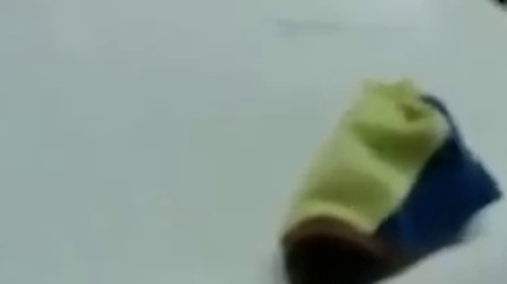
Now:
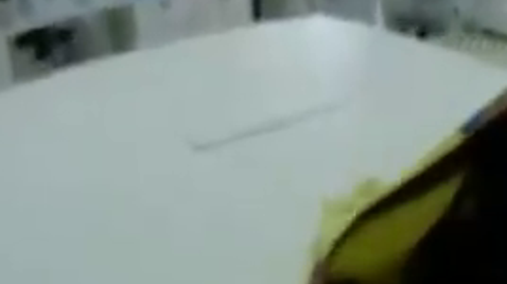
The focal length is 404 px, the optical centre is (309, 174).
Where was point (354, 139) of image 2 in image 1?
[404, 57]
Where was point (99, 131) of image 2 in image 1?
out of view
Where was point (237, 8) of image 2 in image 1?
out of view
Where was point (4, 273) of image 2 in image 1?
[98, 80]
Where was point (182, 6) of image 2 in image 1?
out of view
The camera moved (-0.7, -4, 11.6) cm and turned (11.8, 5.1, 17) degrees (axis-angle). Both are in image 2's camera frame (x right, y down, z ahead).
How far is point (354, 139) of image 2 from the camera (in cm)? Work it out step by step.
Same point in image 1: (404, 57)
Lens distortion: too large to triangulate
Estimated depth: about 54.9 cm
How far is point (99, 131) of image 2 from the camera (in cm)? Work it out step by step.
Same point in image 1: out of view, so can't triangulate
Estimated depth: about 56.3 cm
